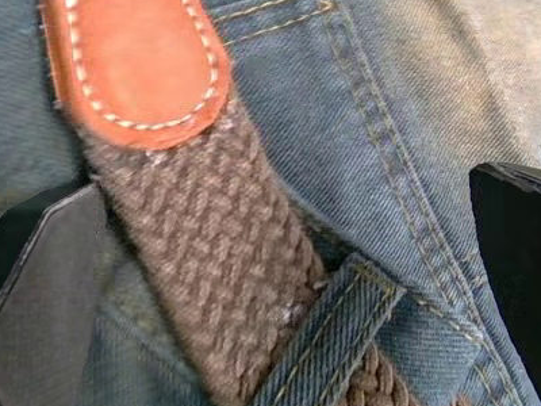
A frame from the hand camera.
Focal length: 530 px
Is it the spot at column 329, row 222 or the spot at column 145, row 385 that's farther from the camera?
The spot at column 329, row 222
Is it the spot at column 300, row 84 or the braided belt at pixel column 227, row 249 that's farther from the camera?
The spot at column 300, row 84
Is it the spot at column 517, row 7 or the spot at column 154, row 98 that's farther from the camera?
The spot at column 517, row 7
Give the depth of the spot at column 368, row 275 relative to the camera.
Approx. 11.2 cm
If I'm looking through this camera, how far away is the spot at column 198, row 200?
Approx. 9.7 cm
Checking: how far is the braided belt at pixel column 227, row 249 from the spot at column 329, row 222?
Approx. 3.0 cm
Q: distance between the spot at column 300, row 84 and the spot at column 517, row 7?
Approx. 9.6 cm
